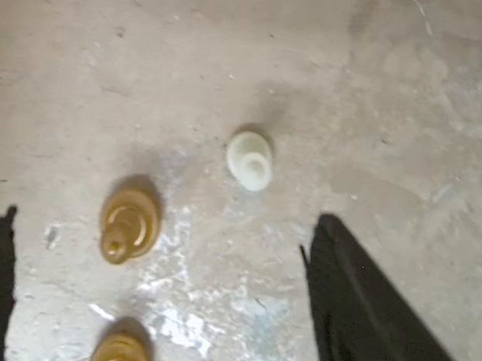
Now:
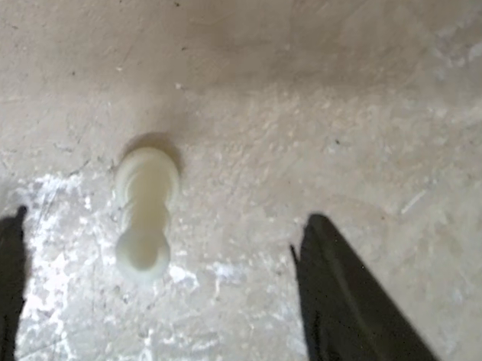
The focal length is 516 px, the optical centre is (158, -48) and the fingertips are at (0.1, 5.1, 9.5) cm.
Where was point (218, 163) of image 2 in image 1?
[297, 149]
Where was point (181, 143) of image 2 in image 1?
[272, 131]
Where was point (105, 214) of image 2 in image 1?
[218, 178]
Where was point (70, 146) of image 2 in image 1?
[196, 127]
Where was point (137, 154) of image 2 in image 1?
[241, 136]
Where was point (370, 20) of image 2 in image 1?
[405, 56]
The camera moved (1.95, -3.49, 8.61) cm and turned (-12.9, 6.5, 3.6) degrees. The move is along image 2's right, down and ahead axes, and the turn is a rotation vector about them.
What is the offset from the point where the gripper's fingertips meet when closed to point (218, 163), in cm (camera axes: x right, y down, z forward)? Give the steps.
Match in image 1: (297, 149)
Lens distortion: small
Corrected for the turn = (297, 149) rotated by (12.9, -6.5, -3.6) degrees = (237, 15)
Parallax in y = 15 - 163 = -148 px
Pixels from centre = 15 - (-48) = 63 px
Depth = (focal length × move down - pixels from centre × move ahead) / parallax = (516 × (-3.49) - 63 × 8.61) / (-148) = (-1800.84 - 542.43) / (-148) = -2343.27 / (-148) = 15.8 cm
Right of the camera ≈ 1.8 cm
Down from the camera ≈ 6.0 cm
From the fingertips = (right, down, depth) - fingertips = (1.8, 6.0, 15.8) - (0.1, 5.1, 9.5) = (1.7, 0.9, 6.3) cm
If I closed now, would that point be between the fingertips? no
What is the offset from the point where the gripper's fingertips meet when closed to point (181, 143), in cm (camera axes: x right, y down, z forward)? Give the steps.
Match in image 1: (272, 131)
Lens distortion: small
Corrected for the turn = (272, 131) rotated by (12.9, -6.5, -3.6) degrees = (214, 1)
Parallax in y = 1 - 143 = -142 px
Pixels from centre = 1 - (-48) = 49 px
Depth = (focal length × move down - pixels from centre × move ahead) / parallax = (516 × (-3.49) - 49 × 8.61) / (-142) = (-1800.84 - 421.89) / (-142) = -2222.73 / (-142) = 15.7 cm
Right of the camera ≈ 0.7 cm
Down from the camera ≈ 5.4 cm
From the fingertips = (right, down, depth) - fingertips = (0.7, 5.4, 15.7) - (0.1, 5.1, 9.5) = (0.6, 0.3, 6.2) cm
If I closed now, would that point be between the fingertips? no
